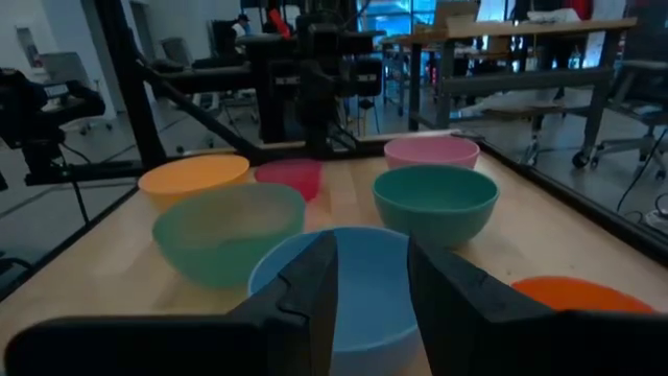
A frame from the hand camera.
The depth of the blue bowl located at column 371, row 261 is 0.32 m.
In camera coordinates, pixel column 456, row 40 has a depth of 2.24 m.
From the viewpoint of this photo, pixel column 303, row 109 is 0.71 m away.
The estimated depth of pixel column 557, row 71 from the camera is 2.33 m.
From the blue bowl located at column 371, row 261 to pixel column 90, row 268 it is 0.35 m.
